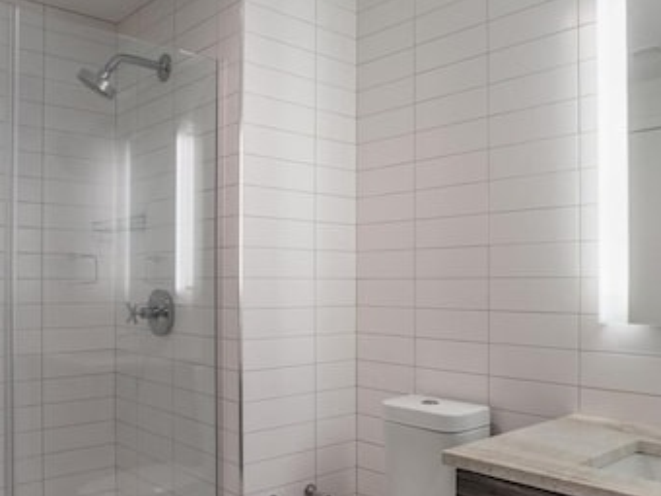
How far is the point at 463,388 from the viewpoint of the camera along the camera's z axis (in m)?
2.12

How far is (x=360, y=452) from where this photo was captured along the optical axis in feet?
8.19

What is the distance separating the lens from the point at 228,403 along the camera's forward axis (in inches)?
90.3

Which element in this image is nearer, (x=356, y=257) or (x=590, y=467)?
(x=590, y=467)

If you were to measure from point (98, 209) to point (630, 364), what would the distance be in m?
1.80

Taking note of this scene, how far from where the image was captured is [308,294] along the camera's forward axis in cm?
244

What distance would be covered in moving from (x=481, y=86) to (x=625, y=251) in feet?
2.50

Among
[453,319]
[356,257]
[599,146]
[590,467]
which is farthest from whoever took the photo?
[356,257]

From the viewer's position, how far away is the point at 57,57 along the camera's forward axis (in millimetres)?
2289

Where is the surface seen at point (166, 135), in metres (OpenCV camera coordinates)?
(-0.57, -0.39, 2.43)

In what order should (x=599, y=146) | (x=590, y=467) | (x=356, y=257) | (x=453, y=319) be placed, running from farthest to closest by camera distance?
1. (x=356, y=257)
2. (x=453, y=319)
3. (x=599, y=146)
4. (x=590, y=467)

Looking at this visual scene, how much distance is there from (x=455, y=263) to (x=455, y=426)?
0.58 meters

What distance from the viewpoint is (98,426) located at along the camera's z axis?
2337mm

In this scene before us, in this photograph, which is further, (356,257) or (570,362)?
(356,257)

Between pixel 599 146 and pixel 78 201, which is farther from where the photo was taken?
pixel 78 201

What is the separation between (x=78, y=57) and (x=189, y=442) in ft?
4.48

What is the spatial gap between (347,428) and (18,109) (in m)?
1.57

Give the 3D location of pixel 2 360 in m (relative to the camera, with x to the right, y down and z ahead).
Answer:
(-1.00, 0.36, 2.11)

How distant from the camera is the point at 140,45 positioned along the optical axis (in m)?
2.43

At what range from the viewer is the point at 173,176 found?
7.96 ft

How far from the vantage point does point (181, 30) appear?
8.85 feet

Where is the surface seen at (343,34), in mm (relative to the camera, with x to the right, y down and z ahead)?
(62, -839, 2645)

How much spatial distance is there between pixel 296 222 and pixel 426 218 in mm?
486
